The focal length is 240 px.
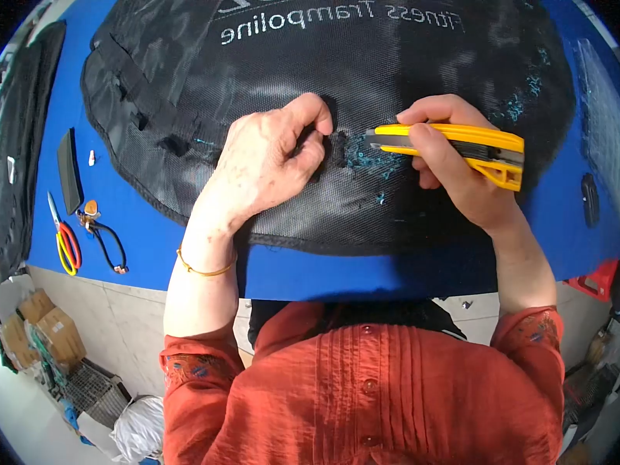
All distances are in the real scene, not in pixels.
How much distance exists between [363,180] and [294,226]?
8.9cm

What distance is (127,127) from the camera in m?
0.23

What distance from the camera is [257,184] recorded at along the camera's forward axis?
17.7cm

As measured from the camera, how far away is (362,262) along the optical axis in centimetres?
26.9

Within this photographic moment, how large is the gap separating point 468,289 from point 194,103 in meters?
0.44

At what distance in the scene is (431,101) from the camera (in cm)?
13.9

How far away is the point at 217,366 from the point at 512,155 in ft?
1.10

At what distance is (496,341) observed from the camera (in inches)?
8.54

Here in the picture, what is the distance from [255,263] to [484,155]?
26.1cm

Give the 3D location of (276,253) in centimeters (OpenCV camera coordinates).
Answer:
(-4.0, 2.5, 27.7)

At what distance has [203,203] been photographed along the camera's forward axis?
0.641 ft

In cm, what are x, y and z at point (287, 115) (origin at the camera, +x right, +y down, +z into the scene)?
(-1.7, -9.1, 16.8)

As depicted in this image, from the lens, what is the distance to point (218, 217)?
18.7 cm

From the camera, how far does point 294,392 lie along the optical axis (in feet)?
0.56

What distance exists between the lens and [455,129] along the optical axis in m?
0.13

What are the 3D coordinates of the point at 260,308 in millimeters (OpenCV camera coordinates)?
(-97, 147, 441)

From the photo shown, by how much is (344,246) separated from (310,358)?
12.5cm
